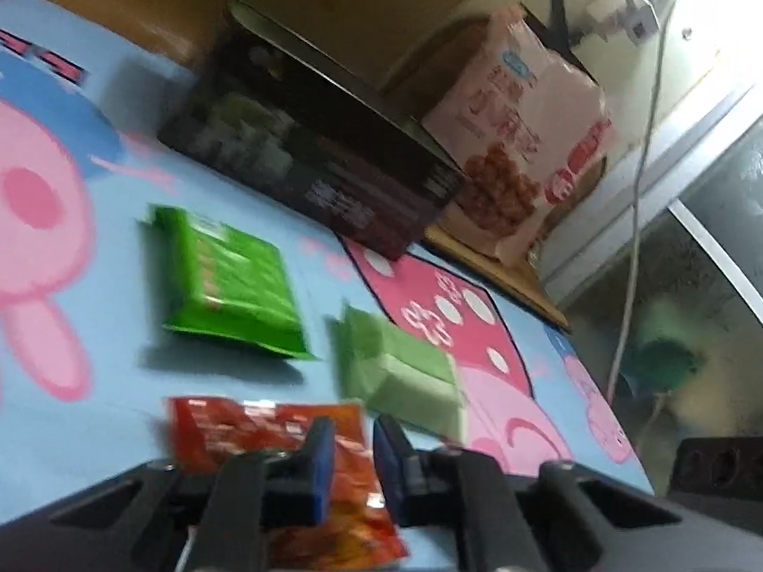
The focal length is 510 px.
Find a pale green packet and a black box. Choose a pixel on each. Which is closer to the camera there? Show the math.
Pale green packet: at (400, 380), depth ~ 24.0 cm
Black box: at (310, 166), depth ~ 31.5 cm
Compare the depths: 24.0 < 31.5
Closer to the camera: pale green packet
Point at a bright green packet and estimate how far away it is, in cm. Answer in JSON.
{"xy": [228, 283], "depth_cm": 19.9}
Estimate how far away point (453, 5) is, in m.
0.438
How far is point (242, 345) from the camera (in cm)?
21.1
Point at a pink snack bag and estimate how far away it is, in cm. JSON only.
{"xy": [524, 132], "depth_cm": 49.6}
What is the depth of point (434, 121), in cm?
49.4
